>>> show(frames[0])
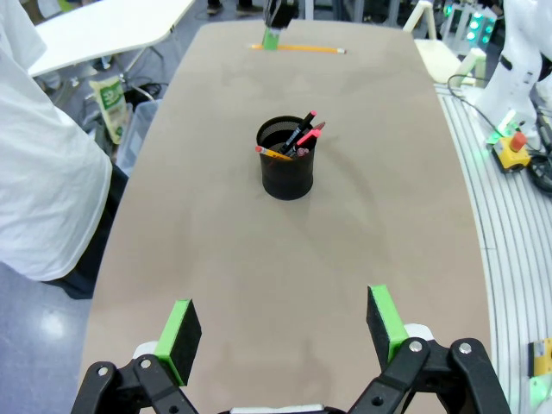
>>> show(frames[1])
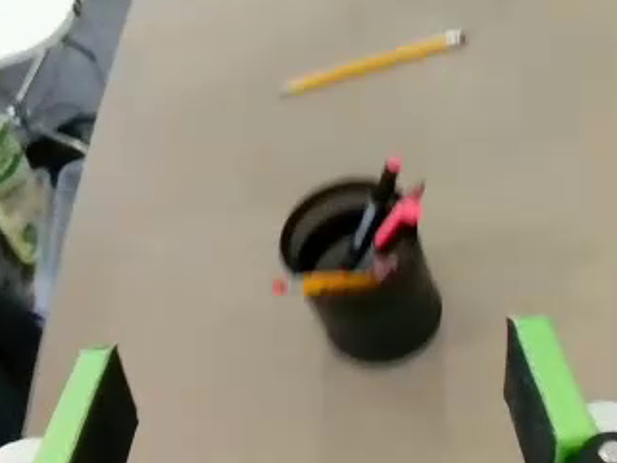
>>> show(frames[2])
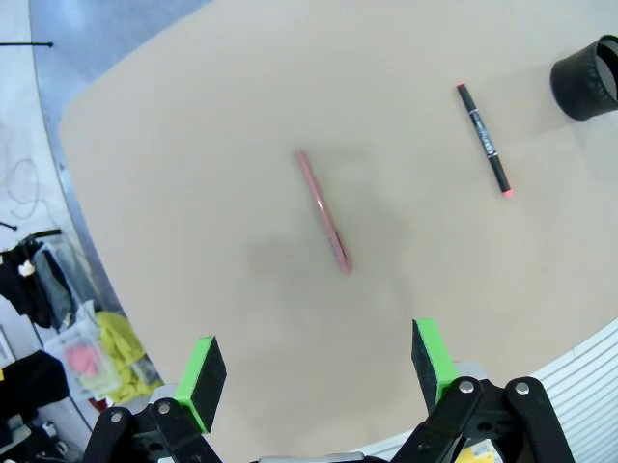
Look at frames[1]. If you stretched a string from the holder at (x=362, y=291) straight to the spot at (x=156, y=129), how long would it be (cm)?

36.5 cm.

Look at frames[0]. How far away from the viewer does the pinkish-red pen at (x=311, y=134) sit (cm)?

39.5 cm.

